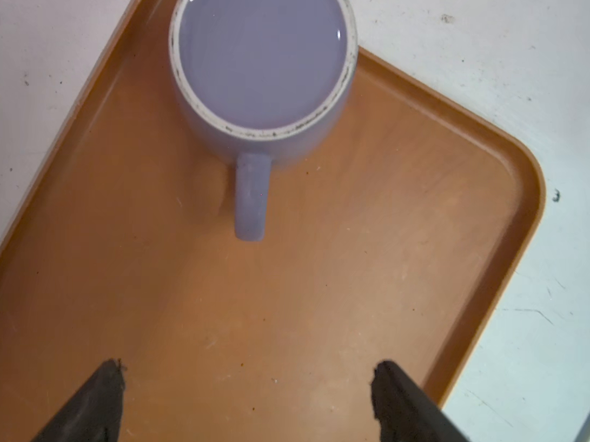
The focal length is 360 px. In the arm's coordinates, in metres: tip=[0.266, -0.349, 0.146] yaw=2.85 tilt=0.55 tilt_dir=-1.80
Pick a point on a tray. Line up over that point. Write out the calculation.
Tray: at (232, 299)
Going straight down, the gripper lands at: (254, 285)
Gap right in the picture ≈ -0.014 m
Gap up in the picture ≈ -0.007 m
Picture right, in the arm's axes = (cos(yaw), sin(yaw)) = (cos(2.85), sin(2.85)) = (-0.958, 0.287)
Picture up, in the arm's axes = (-sin(yaw), cos(yaw)) = (-0.287, -0.958)
Move = gap right * picture right + gap up * picture up = -0.014 * (-0.958, 0.287) + (-0.007) * (-0.287, -0.958) = (0.015, 0.003) m
Goal = tip + move = (0.266, -0.349) + (0.015, 0.003) = (0.281, -0.346) m
Length of the move = sqrt(0.015^2 + 0.003^2) = 0.015 m
Lined up before the move (within 0.02 m)? 0.015 < 0.02, so yes
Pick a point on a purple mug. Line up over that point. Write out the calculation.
Purple mug: at (263, 46)
Going straight down, the gripper lands at: (254, 285)
Gap right in the picture ≈ 0.005 m
Gap up in the picture ≈ 0.103 m
Picture right, in the arm's axes = (cos(yaw), sin(yaw)) = (cos(2.85), sin(2.85)) = (-0.958, 0.287)
Picture up, in the arm's axes = (-sin(yaw), cos(yaw)) = (-0.287, -0.958)
Move = gap right * picture right + gap up * picture up = 0.005 * (-0.958, 0.287) + 0.103 * (-0.287, -0.958) = (-0.034, -0.097) m
Goal = tip + move = (0.266, -0.349) + (-0.034, -0.097) = (0.232, -0.446) m
Length of the move = sqrt((-0.034)^2 + (-0.097)^2) = 0.103 m
Lined up before the move (within 0.02 m)? 0.103 >= 0.02, so no
